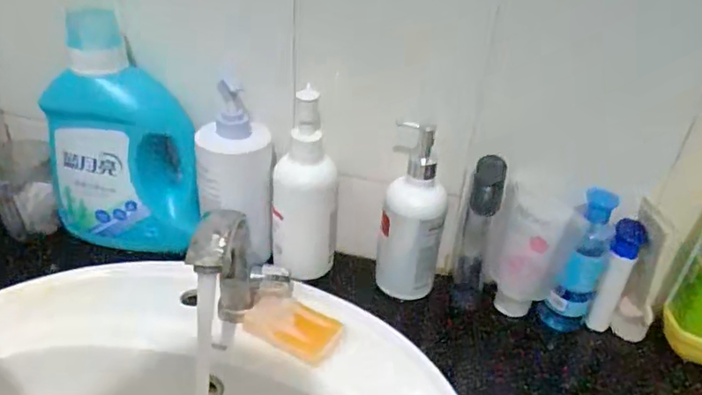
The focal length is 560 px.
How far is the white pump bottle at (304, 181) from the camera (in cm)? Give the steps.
Edges: (307, 83), (306, 280)
True span ~ 21.2 cm
Span in the image = sqrt((307 - 306)**2 + (280 - 83)**2) = 197 px
Distance = focal length * true span / span in the image = 560 * 21.2 / 197 = 60.3 cm
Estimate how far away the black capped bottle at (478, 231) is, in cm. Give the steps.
Edges: (493, 154), (459, 308)
True span ~ 16.6 cm
Span in the image = sqrt((493 - 459)**2 + (308 - 154)**2) = 158 px
Distance = focal length * true span / span in the image = 560 * 16.6 / 158 = 58.8 cm
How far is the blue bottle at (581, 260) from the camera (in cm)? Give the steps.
Edges: (612, 192), (554, 330)
True span ~ 15.4 cm
Span in the image = sqrt((612 - 554)**2 + (330 - 192)**2) = 150 px
Distance = focal length * true span / span in the image = 560 * 15.4 / 150 = 57.5 cm
